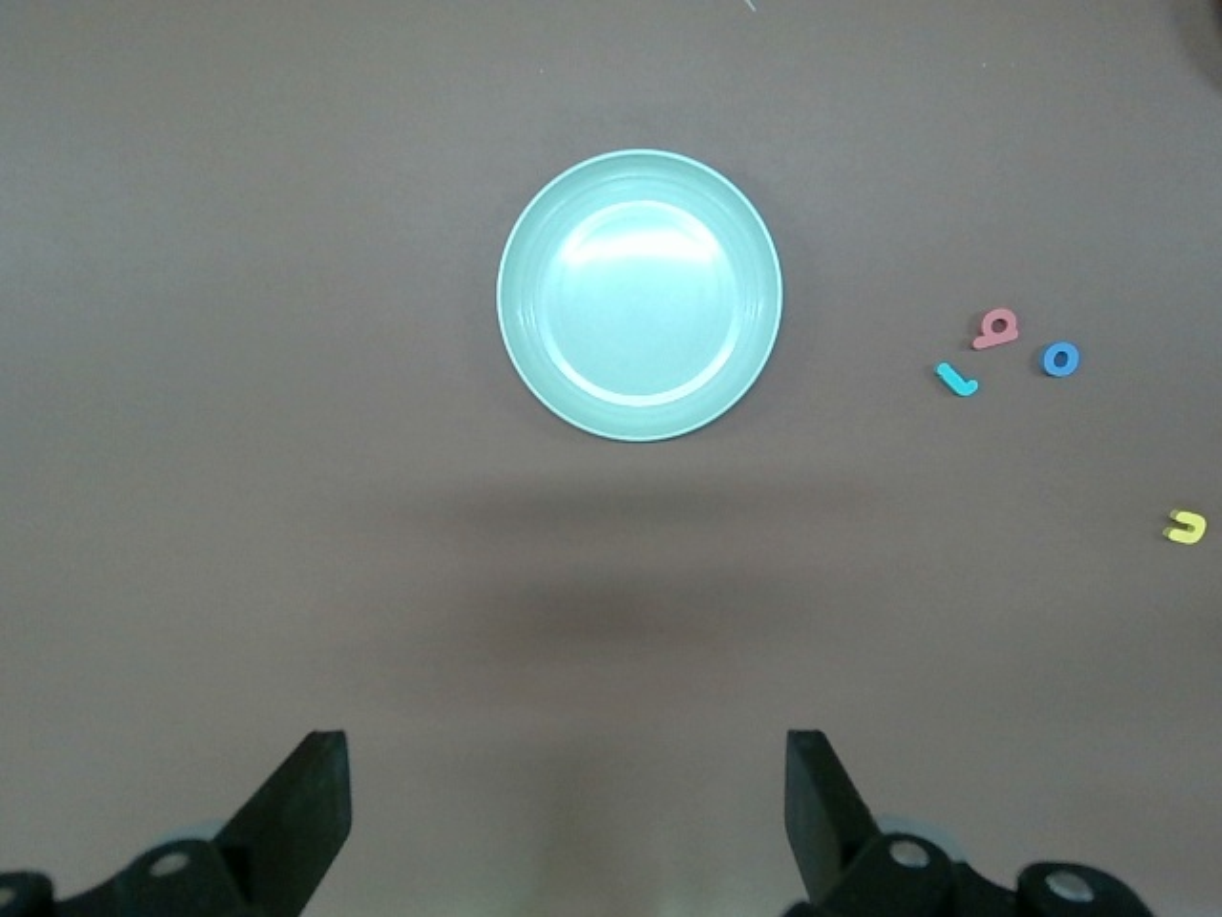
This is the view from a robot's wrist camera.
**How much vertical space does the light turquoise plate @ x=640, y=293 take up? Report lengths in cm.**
2.0

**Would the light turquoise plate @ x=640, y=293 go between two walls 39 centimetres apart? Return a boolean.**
true

